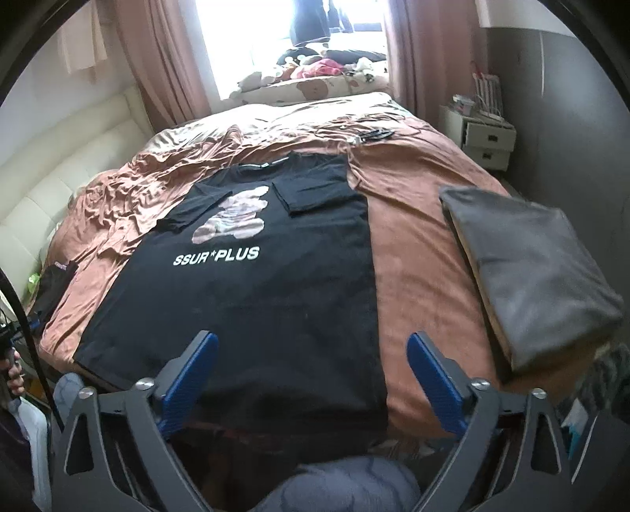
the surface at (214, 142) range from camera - 95.5 centimeters.
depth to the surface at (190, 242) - 47.8 centimeters.
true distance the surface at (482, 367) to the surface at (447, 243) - 21.0 centimeters.
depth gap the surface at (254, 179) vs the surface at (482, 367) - 43.3 centimeters.
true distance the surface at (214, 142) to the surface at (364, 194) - 81.1 centimeters.
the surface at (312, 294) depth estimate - 33.6 centimeters.
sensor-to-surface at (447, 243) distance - 35.9 centimeters.
